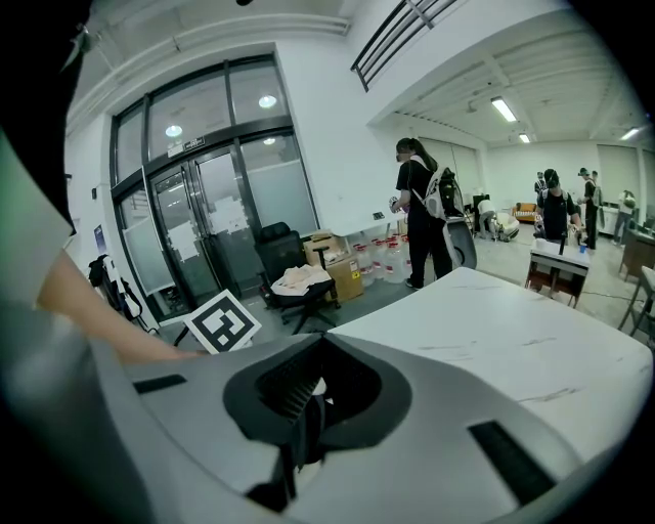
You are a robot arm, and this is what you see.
Would you say pixel 408,157 sits under 200cm away from the camera? Write 1 for yes and 0 for no.
1
Would you say pixel 242,238 sits under 100cm away from the camera? Write 1 for yes and 0 for no.
0
Would you say pixel 395,226 sits under 100cm away from the camera? Write 1 for yes and 0 for no.
0
Would you say pixel 468,235 sits under 45cm away from the camera? Write 1 for yes and 0 for no.
0
